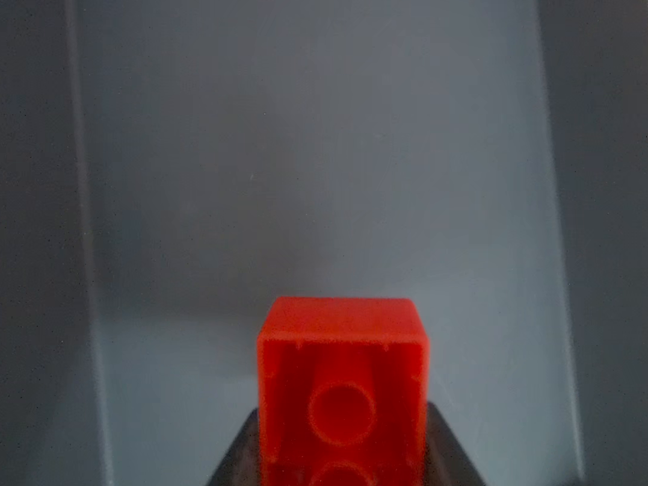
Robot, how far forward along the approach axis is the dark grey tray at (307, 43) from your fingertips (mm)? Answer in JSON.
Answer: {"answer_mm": 90}
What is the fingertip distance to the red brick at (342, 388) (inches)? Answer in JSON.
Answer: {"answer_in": 1}
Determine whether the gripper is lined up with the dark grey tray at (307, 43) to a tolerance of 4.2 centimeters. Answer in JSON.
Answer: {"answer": false}
